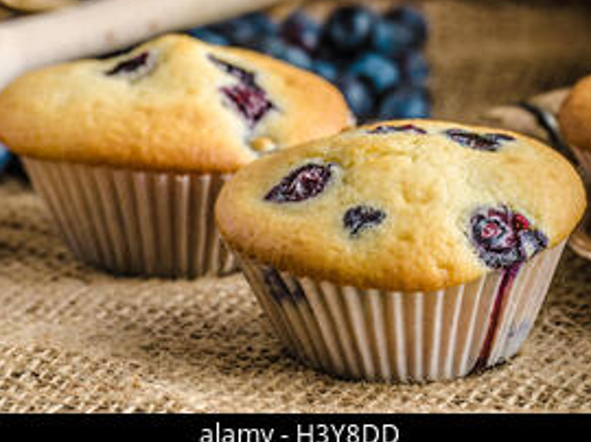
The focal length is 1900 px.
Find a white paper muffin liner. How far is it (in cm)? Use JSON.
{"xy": [403, 320], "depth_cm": 34.7}
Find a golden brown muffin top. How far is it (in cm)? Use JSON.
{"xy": [165, 110], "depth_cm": 39.2}
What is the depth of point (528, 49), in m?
0.564
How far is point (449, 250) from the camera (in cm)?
34.3
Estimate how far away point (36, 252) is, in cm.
41.4
